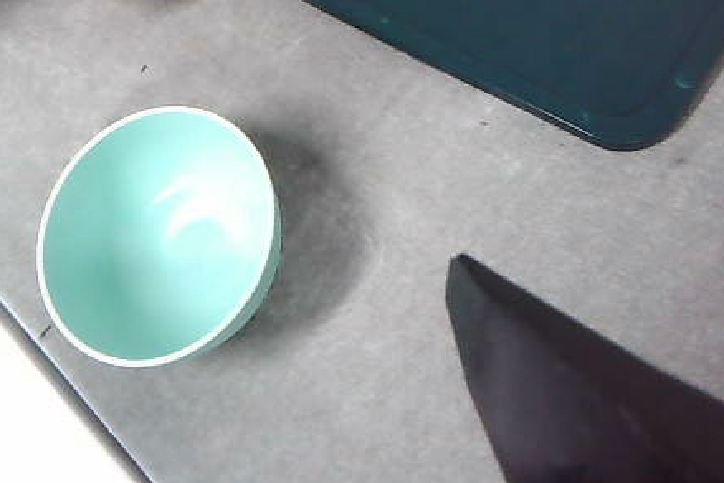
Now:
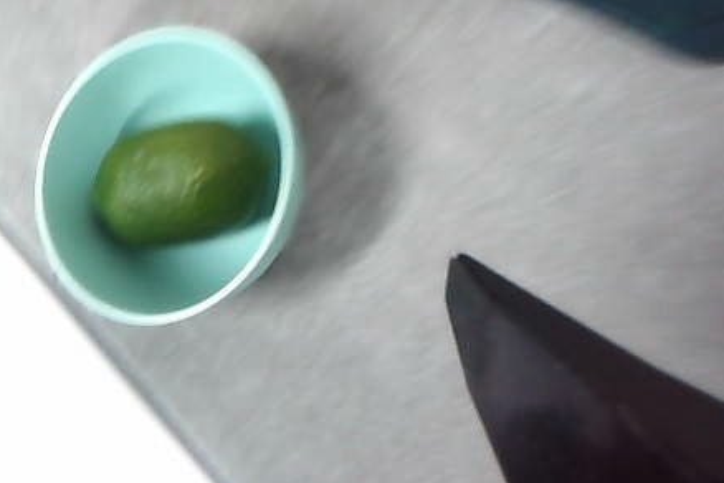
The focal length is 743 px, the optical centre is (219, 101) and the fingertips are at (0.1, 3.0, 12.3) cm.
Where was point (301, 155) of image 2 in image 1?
[280, 219]
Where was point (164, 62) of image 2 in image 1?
[160, 137]
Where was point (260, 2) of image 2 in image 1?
[244, 90]
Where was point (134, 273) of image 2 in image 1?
[122, 323]
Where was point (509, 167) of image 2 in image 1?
[458, 235]
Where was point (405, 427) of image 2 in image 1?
[367, 473]
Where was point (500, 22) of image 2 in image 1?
[447, 113]
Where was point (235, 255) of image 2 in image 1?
[216, 307]
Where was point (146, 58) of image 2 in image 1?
[143, 134]
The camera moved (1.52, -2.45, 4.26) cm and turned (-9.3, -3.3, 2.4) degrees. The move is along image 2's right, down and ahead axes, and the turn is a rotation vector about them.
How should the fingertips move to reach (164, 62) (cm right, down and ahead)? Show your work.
Match in image 1: (160, 137)
Lens distortion: small
Corrected for the turn = (160, 137) rotated by (9.3, 3.3, -2.4) degrees = (202, 18)
Parallax in y = 18 - 62 = -44 px
Pixels from centre = 18 - 101 = -83 px
Depth = (focal length · move down - pixels from centre · move ahead) / parallax = (743 · (-2.45) - (-83) · 4.26) / (-44) = (-1820.35 - (-353.58)) / (-44) = -1466.77 / (-44) = 33.3 cm
Right of the camera = (x - centre x) · depth / focal length = (164 - 219) · 33.3 / 743 = -2.5 cm
Down from the camera = (y - centre y) · depth / focal length = (62 - 101) · 33.3 / 743 = -1.7 cm
From the fingertips = (right, down, depth) - fingertips = (-2.5, -1.7, 33.3) - (0.1, 3.0, 12.3) = (-2.6, -4.7, 21.0) cm
Between the fingers? no
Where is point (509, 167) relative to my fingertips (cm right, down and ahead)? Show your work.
Match in image 1: (458, 235)
Lens distortion: small
Corrected for the turn = (458, 235) rotated by (9.3, 3.3, -2.4) degrees = (505, 103)
Parallax in y = 103 - 167 = -64 px
Pixels from centre = 103 - 101 = 2 px
Depth = (focal length · move down - pixels from centre · move ahead) / parallax = (743 · (-2.45) - 2 · 4.26) / (-64) = (-1820.35 - 8.52) / (-64) = -1828.87 / (-64) = 28.6 cm
Right of the camera = (x - centre x) · depth / focal length = (509 - 219) · 28.6 / 743 = 11.2 cm
Down from the camera = (y - centre y) · depth / focal length = (167 - 101) · 28.6 / 743 = 2.5 cm
From the fingertips = (right, down, depth) - fingertips = (11.2, 2.5, 28.6) - (0.1, 3.0, 12.3) = (11.1, -0.5, 16.3) cm
Between the fingers? no
